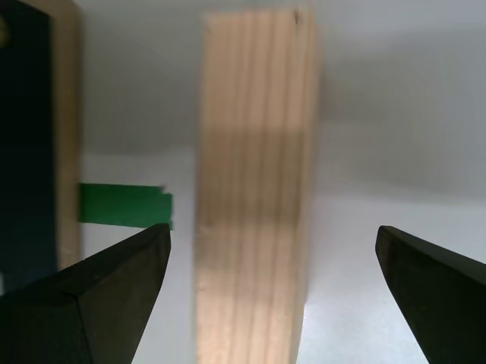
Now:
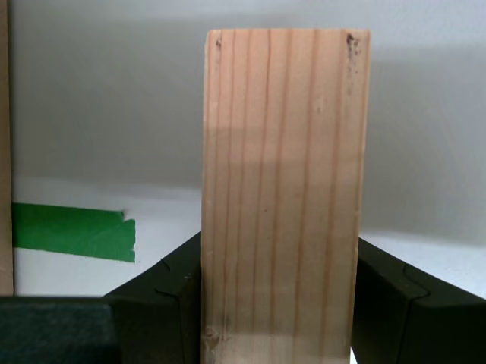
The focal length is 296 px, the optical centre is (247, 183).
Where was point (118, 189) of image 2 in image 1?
[160, 170]
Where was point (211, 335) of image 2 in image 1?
moved
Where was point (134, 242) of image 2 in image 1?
[172, 213]
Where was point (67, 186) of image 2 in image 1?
[120, 169]
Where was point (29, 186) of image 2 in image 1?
[91, 171]
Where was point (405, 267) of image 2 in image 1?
on the gripper
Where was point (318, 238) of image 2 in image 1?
moved
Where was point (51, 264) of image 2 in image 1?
[108, 233]
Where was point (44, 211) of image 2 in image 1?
[103, 191]
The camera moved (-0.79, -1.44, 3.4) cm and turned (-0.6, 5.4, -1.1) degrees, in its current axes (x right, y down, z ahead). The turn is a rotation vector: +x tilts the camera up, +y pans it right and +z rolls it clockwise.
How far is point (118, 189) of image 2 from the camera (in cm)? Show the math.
Same point in image 1: (160, 170)
Lens distortion: small
Corrected for the turn = (160, 170) rotated by (0.6, -5.4, 1.1) degrees = (129, 164)
Parallax in y = 164 − 189 = -25 px
Pixels from centre = 164 − 183 = -19 px
Depth = (focal length × move down − pixels from centre × move ahead) ÷ parallax = (296 × (-1.44) − (-19) × 3.4) ÷ (-25) = (-426.24 − (-64.6)) ÷ (-25) = -361.64 ÷ (-25) = 14.5 cm
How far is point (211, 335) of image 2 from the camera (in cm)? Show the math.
Same point in image 1: it moved, so can't triangulate
Depth by eye ≈ 7.3 cm
